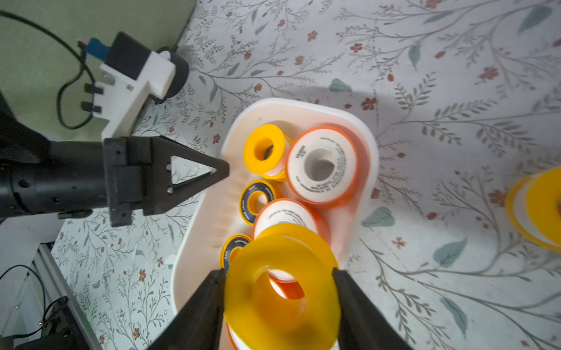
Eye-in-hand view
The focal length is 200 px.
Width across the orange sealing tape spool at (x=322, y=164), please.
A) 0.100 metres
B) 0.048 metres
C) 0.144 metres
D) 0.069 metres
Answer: D
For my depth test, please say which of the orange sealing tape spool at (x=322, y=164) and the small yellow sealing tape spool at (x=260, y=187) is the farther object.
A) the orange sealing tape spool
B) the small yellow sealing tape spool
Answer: B
